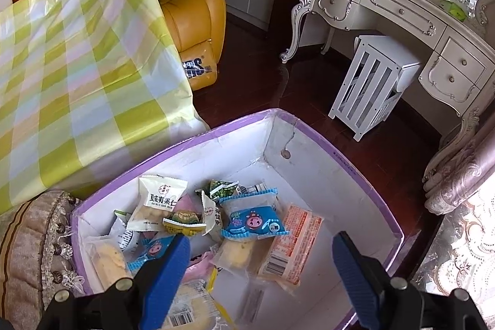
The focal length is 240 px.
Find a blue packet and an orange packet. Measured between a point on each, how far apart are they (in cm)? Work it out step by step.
Blue packet: pixel (253, 221), depth ~ 27.6 cm
Orange packet: pixel (290, 250), depth ~ 27.6 cm
Difference in the image plane ~ 5.7 cm
Depth difference = 27.6 - 27.6 = 0.0 cm
Straight-line distance = sqrt(difference in the image plane**2 + depth difference**2) = sqrt(5.7**2 + 0.0**2) = 5.7 cm
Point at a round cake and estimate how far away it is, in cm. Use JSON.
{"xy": [189, 319], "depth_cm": 21.8}
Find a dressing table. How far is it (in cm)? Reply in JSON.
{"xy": [397, 7], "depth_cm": 76.5}
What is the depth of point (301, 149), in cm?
33.6
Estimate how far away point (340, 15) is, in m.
0.995
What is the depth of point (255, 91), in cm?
126.1
